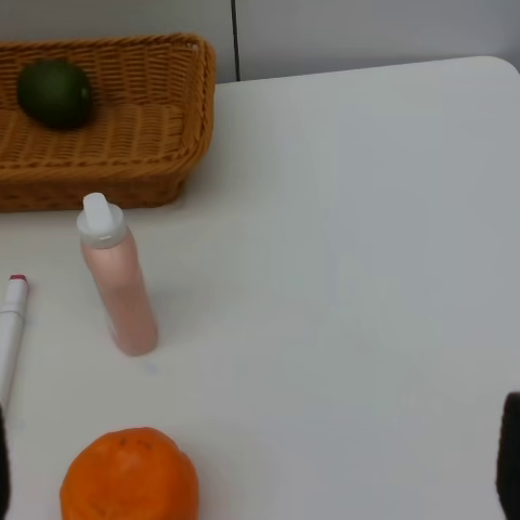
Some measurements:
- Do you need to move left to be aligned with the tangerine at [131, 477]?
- Yep
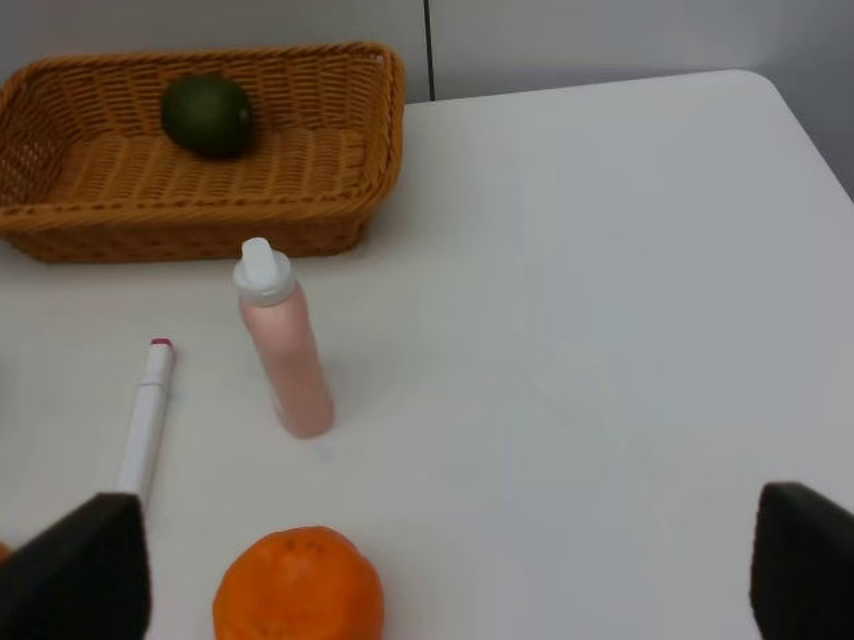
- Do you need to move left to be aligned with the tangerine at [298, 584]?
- Yep
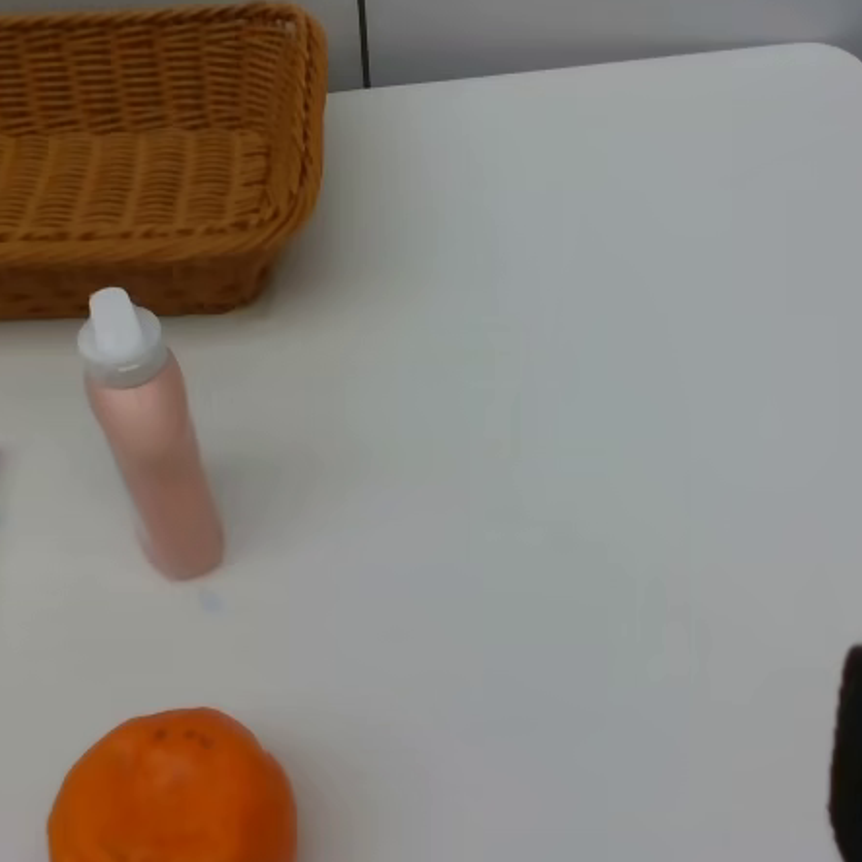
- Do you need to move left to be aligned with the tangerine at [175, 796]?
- Yep
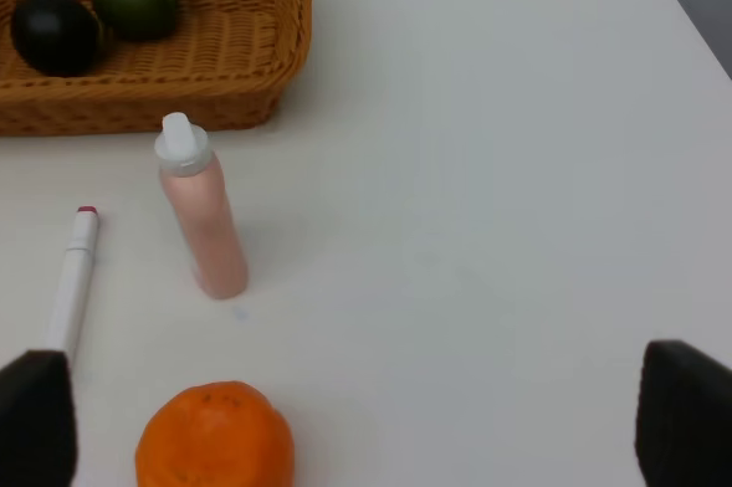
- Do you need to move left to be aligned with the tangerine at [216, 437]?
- Yep
